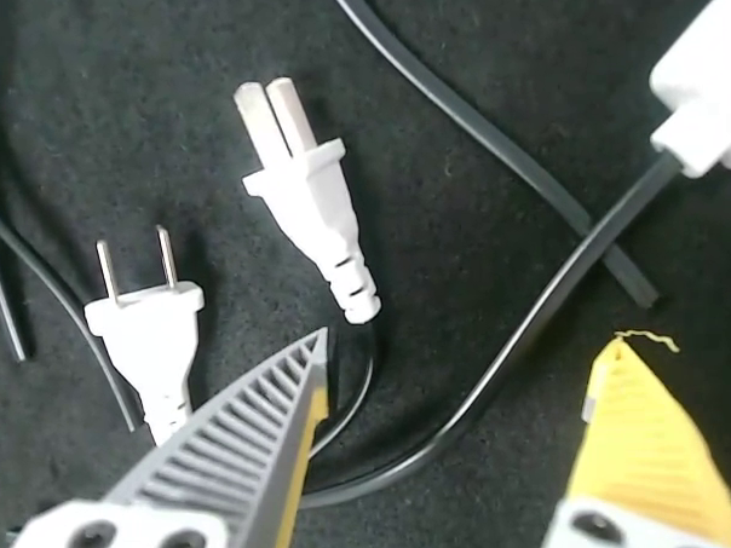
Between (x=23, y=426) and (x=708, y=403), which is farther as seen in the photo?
(x=23, y=426)

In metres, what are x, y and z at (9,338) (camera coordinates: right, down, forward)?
(-0.091, 0.016, 0.141)

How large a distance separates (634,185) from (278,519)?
3.48 inches

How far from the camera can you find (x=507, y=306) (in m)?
0.12

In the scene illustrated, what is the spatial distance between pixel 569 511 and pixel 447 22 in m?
0.09

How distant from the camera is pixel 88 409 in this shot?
143 mm

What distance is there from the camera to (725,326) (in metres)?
0.12

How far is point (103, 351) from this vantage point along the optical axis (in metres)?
0.14

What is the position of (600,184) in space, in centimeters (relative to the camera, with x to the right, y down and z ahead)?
(5.0, -1.9, 11.7)

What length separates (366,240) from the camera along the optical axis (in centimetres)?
12.5

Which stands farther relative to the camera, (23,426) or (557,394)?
(23,426)

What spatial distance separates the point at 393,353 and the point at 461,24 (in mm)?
74

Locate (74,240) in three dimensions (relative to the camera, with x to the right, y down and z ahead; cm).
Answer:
(-7.2, -0.8, 13.6)

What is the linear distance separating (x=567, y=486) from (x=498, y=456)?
1.7 centimetres

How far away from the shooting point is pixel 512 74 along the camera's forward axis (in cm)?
11.5

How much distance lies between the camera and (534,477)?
0.13 metres

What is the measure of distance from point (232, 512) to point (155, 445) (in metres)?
0.07

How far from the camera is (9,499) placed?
0.15m

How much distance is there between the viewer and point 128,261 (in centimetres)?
13.4
